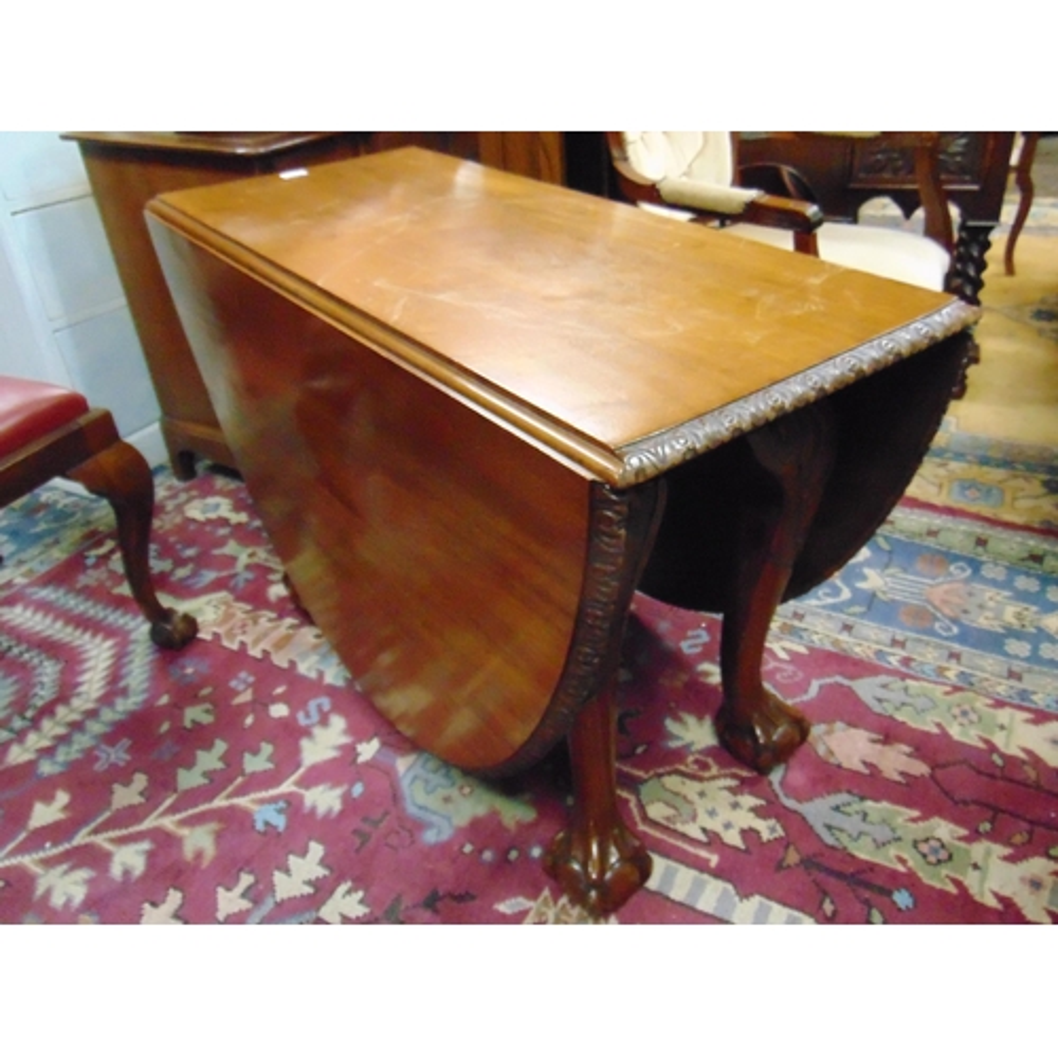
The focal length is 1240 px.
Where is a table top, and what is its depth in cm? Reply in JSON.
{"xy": [561, 301], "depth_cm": 184.5}
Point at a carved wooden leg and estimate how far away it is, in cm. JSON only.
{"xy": [595, 735], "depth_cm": 191.1}
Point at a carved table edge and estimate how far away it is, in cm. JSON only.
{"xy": [788, 396], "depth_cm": 159.1}
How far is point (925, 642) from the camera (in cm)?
258.8
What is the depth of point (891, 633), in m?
2.619
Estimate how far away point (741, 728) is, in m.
2.308
